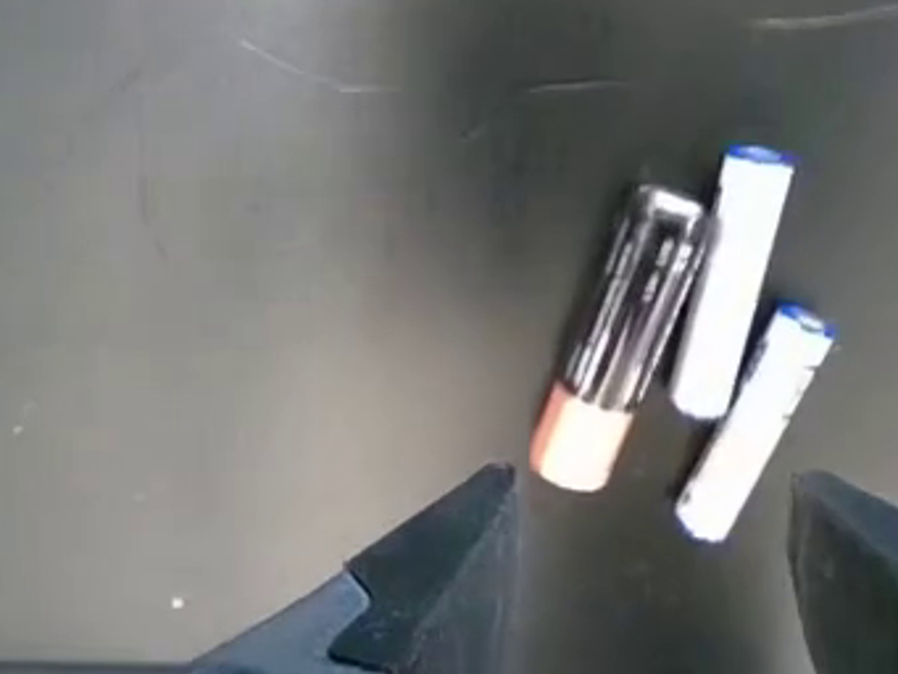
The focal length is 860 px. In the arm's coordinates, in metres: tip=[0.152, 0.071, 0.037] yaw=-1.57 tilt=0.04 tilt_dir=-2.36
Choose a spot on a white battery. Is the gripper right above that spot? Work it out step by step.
White battery: pixel (796, 343)
Going straight down, the gripper lands at: (637, 412)
Error right in the image ≈ 0.025 m
Error up in the image ≈ 0.011 m
Image right, in the arm's axes = (cos(yaw), sin(yaw)) = (cos(-1.57), sin(-1.57)) = (0.001, -1.000)
Image up, in the arm's axes = (-sin(yaw), cos(yaw)) = (1.000, 0.001)
Move = error right × image right + error up × image up = 0.025 × (0.001, -1.000) + 0.011 × (1.000, 0.001) = (0.011, -0.025) m
Target = tip + move = (0.152, 0.071) + (0.011, -0.025) = (0.163, 0.046) m
Length of the move = √(0.011² + (-0.025)²) = 0.027 m
Lined up (within 0.02 m)? 0.027 ≥ 0.02, so no
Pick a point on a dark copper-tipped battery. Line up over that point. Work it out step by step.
Dark copper-tipped battery: pixel (662, 235)
Going straight down, the gripper lands at: (637, 412)
Error right in the image ≈ 0.004 m
Error up in the image ≈ 0.028 m
Image right, in the arm's axes = (cos(yaw), sin(yaw)) = (cos(-1.57), sin(-1.57)) = (0.001, -1.000)
Image up, in the arm's axes = (-sin(yaw), cos(yaw)) = (1.000, 0.001)
Move = error right × image right + error up × image up = 0.004 × (0.001, -1.000) + 0.028 × (1.000, 0.001) = (0.028, -0.004) m
Target = tip + move = (0.152, 0.071) + (0.028, -0.004) = (0.180, 0.067) m
Length of the move = √(0.028² + (-0.004)²) = 0.028 m
Lined up already (within 0.02 m)? 0.028 ≥ 0.02, so no
